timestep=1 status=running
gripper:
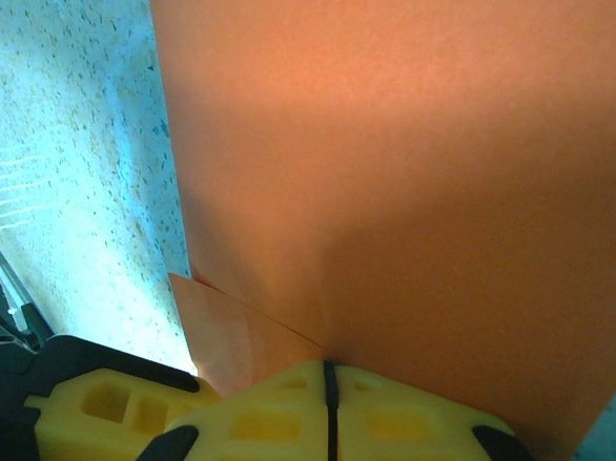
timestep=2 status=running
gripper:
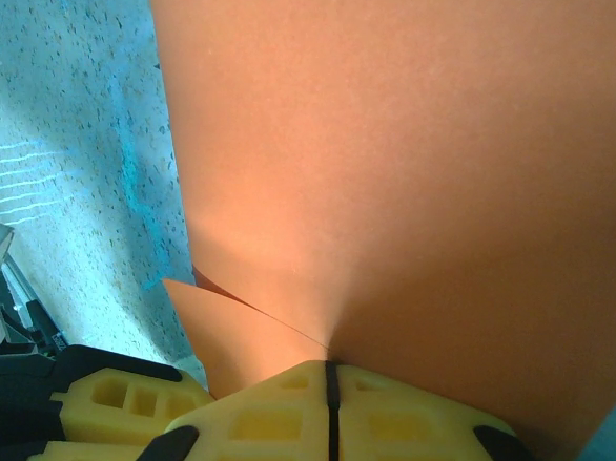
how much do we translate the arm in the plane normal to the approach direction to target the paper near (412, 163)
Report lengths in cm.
1.1 right and 5.4 up

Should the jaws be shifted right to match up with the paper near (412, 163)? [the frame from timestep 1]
yep

